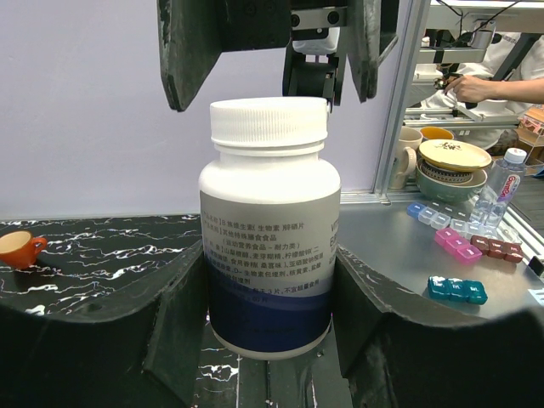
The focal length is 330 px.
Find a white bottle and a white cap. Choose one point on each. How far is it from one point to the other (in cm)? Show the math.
White bottle: at (270, 195), depth ≈ 9.7 cm
White cap: at (290, 121), depth ≈ 9.5 cm
Difference in the image plane ≈ 2.2 cm
Depth difference = 9.7 - 9.5 = 0.2 cm
Distance = √(difference in the image plane² + depth difference²) = √(2.2² + 0.2²) = 2.2 cm
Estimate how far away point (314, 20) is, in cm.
16.3
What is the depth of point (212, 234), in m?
0.111
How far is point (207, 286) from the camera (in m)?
0.136
